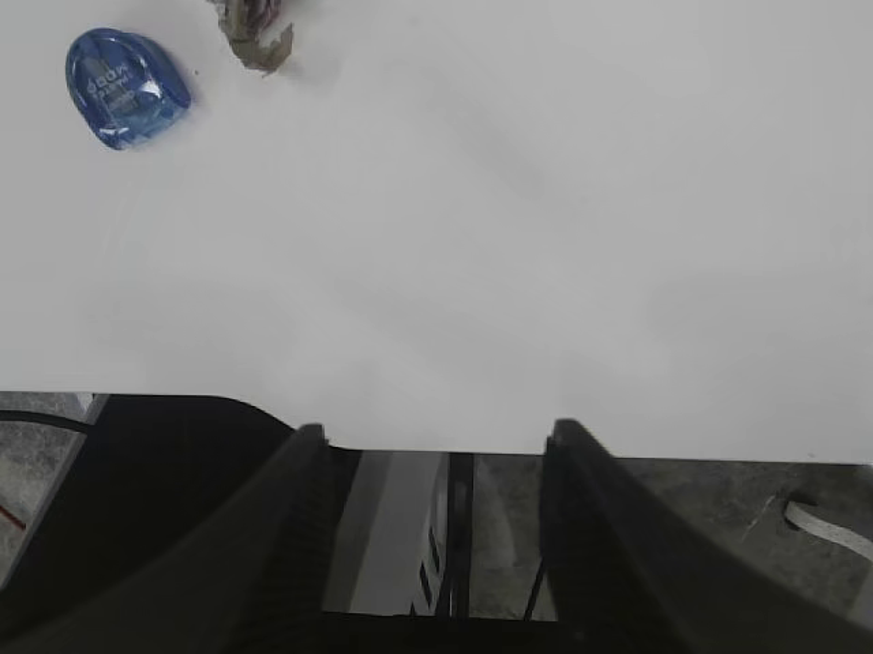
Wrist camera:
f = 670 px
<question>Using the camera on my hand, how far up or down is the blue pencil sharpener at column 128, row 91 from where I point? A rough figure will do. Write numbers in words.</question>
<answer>Four centimetres up</answer>
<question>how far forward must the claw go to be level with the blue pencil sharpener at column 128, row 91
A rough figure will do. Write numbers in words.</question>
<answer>Sixteen centimetres</answer>
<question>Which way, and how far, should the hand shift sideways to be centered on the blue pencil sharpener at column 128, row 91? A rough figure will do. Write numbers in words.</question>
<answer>Eleven centimetres to the left</answer>
